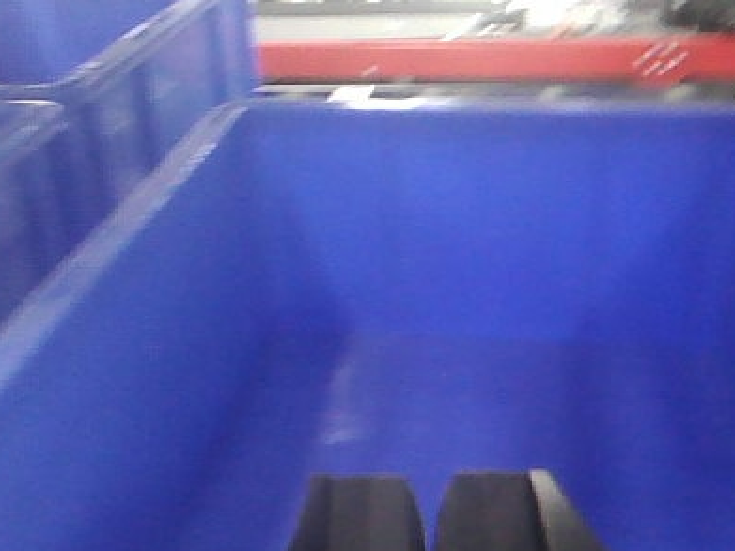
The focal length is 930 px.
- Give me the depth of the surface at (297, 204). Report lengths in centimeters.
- 61.1 centimeters.
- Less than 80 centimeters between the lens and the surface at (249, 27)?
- No.
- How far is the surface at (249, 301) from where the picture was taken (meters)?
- 0.596 meters.
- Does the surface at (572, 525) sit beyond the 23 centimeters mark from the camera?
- No.
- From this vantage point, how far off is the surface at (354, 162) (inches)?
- 23.3 inches.
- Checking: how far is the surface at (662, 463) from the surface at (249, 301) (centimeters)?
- 26.9 centimeters.
